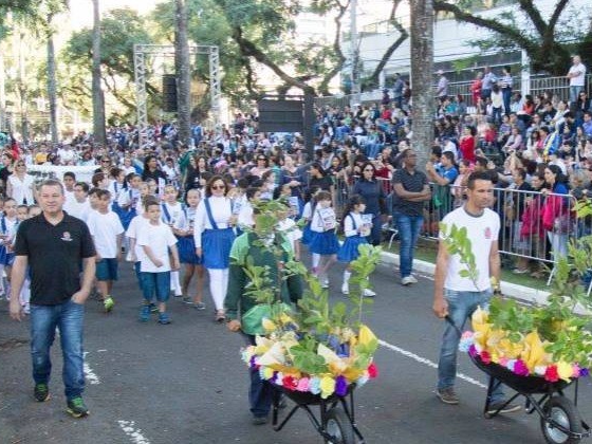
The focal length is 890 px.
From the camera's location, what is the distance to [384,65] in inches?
1492

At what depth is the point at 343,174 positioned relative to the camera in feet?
57.9

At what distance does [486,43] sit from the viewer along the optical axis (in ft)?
82.6

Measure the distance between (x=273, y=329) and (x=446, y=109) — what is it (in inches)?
835

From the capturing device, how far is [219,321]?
1053 cm

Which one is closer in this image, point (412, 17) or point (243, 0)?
point (412, 17)

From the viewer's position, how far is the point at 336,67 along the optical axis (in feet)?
133

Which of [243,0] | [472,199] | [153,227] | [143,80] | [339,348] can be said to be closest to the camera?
[339,348]

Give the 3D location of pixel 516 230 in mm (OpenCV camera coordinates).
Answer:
(3191, 130, 12655)

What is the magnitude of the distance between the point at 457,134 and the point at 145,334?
1468 centimetres

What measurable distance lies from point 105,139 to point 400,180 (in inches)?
1307

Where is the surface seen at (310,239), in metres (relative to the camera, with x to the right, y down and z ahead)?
(0.19, 0.23, 11.95)

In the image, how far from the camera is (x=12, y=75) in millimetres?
78941

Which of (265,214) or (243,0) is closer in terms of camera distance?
(265,214)

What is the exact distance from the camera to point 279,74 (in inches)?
1570

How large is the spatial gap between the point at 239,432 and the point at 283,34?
33.7m

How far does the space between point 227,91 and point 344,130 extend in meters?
19.3

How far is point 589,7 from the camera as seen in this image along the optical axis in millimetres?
24922

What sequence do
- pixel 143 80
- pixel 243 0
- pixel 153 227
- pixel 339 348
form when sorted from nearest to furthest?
pixel 339 348, pixel 153 227, pixel 143 80, pixel 243 0

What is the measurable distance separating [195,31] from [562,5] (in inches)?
883

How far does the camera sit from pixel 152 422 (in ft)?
22.8

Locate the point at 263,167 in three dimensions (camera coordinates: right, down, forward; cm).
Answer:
(-65, -111, 1821)

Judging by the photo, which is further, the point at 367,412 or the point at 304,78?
the point at 304,78
